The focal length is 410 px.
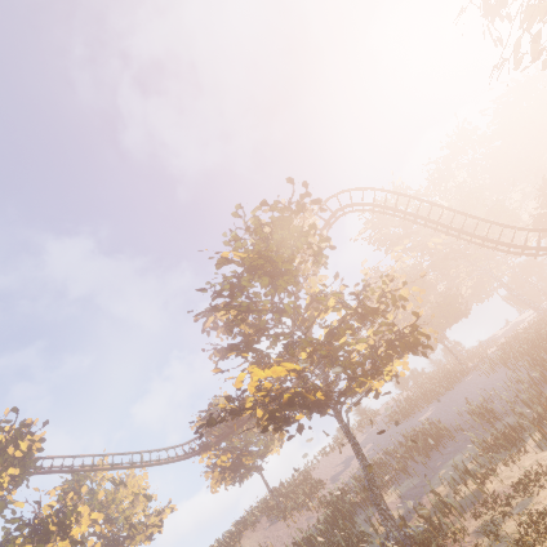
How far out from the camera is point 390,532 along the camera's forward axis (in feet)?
59.1

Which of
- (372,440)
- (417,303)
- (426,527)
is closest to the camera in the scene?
(426,527)

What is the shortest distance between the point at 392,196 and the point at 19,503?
5670cm

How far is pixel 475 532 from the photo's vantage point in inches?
576

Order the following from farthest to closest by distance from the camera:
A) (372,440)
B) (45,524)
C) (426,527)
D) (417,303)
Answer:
(417,303)
(372,440)
(45,524)
(426,527)

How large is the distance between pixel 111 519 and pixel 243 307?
29.6 metres

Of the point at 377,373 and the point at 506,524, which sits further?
the point at 377,373

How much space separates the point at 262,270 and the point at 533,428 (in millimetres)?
14611

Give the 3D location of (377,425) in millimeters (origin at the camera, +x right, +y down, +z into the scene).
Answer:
(12107, 18011, 49238)

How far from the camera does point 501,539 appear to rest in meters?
13.1

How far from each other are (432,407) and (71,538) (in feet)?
104

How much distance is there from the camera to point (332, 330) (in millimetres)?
17400

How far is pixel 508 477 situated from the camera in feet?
55.6

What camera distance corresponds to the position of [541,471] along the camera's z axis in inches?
617

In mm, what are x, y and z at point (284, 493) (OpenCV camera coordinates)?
(1005, 22794, 42413)

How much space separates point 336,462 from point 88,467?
85.1 ft

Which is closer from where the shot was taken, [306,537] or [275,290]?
[275,290]

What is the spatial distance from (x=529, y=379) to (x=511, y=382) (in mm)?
1186

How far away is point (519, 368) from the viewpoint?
1232 inches

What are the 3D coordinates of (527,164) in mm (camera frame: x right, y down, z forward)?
(37759, -16208, 64242)

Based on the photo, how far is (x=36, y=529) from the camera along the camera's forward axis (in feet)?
81.6

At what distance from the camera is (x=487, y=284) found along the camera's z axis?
2548 inches

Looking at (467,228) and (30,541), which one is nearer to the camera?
(30,541)
